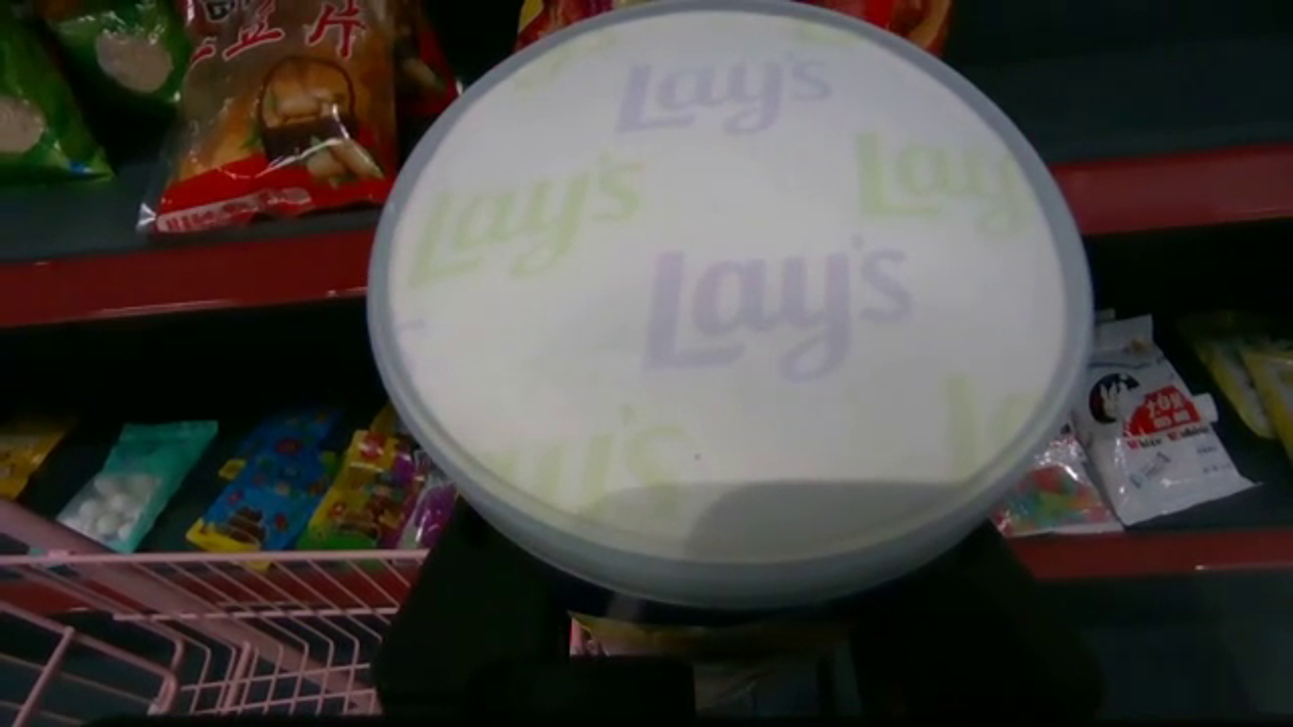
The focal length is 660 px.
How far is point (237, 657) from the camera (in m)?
0.617
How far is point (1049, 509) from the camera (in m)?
0.652
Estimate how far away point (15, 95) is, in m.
0.498
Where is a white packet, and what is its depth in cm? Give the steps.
Location: (1164, 471)
Opposite edges: (1097, 326), (1187, 507)
Span in the image = sqrt((1187 - 1097)^2 + (507 - 326)^2) = 202 px
True span ≈ 21.1 cm
Depth = focal length * true span / span in the image = 660 * 21.1 / 202 = 68.9 cm
